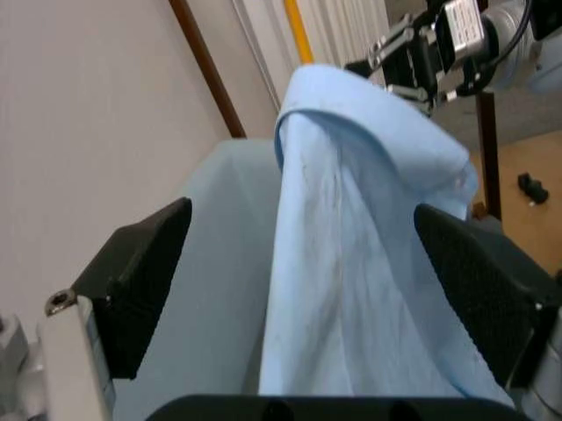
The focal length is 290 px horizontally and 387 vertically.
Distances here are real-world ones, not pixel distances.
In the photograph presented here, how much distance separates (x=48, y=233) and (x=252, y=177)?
0.568m

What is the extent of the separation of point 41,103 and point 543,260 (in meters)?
1.431

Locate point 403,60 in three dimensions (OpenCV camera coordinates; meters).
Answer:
(0.140, -0.129, 0.318)

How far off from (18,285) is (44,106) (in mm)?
253

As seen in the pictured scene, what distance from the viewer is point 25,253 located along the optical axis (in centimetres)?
49.0

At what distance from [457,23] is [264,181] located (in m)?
0.737

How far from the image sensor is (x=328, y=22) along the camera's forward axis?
44.00 inches

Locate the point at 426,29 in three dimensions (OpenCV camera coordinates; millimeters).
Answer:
(156, -146, 299)

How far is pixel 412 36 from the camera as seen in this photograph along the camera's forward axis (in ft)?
0.999

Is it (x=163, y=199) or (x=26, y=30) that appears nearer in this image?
(x=26, y=30)

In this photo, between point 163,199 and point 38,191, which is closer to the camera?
point 38,191

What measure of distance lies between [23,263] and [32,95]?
23.5 centimetres

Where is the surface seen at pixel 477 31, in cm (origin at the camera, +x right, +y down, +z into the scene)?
(18.3, -12.6, 26.0)

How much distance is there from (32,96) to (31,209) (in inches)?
6.34

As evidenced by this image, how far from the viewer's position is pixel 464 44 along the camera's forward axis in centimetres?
26.5

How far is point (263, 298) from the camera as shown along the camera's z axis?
0.955 meters

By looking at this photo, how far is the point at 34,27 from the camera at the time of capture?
0.545 metres

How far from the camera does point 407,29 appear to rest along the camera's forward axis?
1.003ft

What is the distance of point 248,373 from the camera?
860 millimetres

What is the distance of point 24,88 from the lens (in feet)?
1.700
